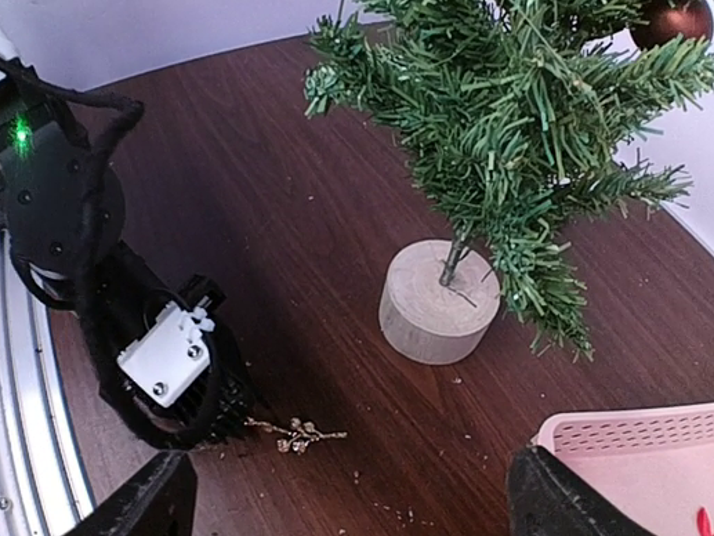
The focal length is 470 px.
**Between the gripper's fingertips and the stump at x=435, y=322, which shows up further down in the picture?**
the gripper's fingertips

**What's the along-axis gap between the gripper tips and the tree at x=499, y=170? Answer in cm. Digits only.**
10

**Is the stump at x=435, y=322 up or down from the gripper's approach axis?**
down

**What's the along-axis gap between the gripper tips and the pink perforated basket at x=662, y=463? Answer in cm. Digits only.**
13

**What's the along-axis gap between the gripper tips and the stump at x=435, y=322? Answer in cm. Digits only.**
22

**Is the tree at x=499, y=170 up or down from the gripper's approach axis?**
up

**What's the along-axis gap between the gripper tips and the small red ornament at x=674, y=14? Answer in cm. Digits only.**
12

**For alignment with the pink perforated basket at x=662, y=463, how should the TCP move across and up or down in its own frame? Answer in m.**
right by 0.27 and down by 0.22

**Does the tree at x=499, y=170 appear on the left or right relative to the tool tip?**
right

